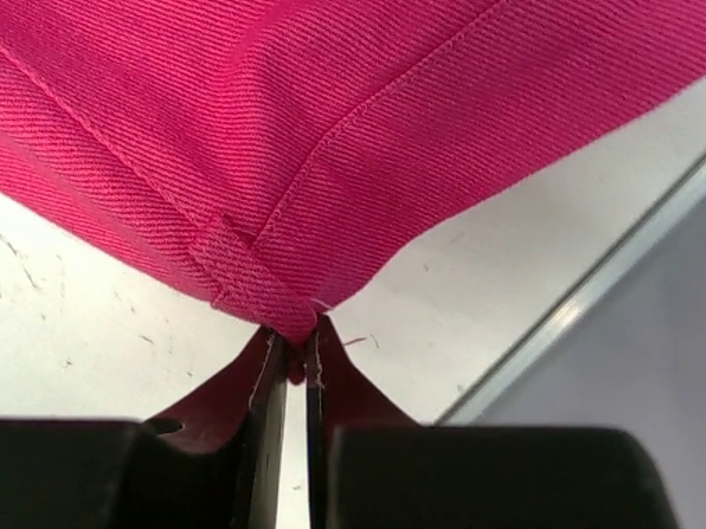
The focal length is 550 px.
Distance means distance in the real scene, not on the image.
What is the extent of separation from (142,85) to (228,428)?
0.10 m

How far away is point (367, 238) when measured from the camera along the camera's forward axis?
0.456 feet

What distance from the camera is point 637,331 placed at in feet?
0.80

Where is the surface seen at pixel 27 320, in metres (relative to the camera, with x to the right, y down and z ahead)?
(-0.175, 0.030, 0.281)

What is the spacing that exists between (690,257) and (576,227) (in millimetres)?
47

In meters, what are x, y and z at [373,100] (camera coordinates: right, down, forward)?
(0.005, -0.038, 0.126)

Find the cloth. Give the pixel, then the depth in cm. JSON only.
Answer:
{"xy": [293, 90], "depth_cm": 12.7}

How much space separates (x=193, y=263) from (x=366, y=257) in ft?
0.14

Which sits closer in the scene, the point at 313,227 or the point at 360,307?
the point at 313,227

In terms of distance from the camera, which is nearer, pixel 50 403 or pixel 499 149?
pixel 499 149

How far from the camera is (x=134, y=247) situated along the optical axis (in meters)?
0.13

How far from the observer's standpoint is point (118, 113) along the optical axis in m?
0.13

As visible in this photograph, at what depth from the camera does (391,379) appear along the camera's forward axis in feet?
0.90

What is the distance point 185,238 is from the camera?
126 mm

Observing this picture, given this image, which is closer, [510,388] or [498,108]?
[498,108]

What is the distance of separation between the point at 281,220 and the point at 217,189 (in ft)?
0.06

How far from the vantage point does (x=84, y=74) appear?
0.420ft

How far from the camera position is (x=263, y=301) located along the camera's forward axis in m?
0.13
